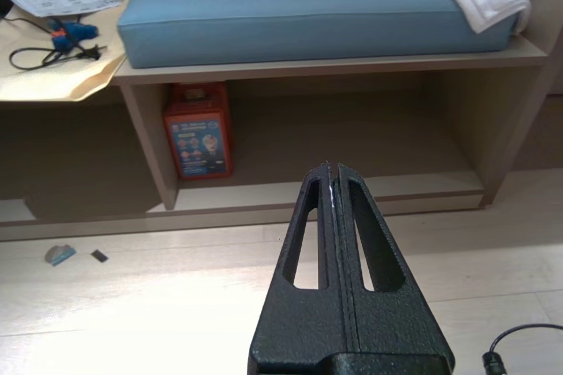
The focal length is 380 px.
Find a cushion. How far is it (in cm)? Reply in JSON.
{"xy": [303, 15], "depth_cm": 64.2}
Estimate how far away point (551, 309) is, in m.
0.801
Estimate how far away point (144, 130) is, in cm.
73.7
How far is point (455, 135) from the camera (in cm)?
108.6
